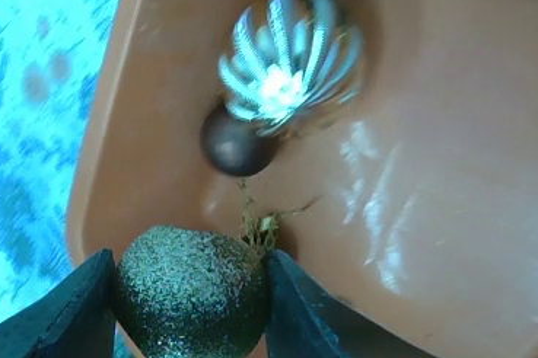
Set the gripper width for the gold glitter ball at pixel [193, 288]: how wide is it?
About 37mm.
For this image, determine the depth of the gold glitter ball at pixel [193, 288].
124mm from the camera.
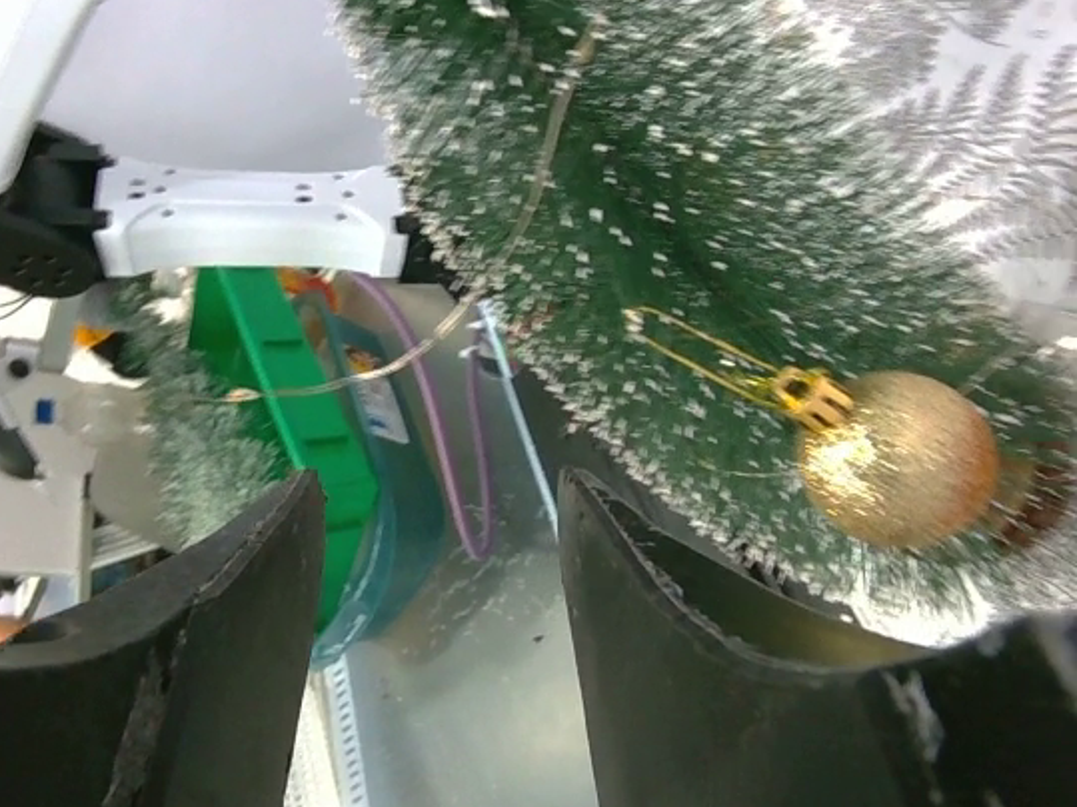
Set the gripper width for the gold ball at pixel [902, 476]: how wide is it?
About 36mm.
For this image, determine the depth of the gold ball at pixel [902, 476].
155mm from the camera.
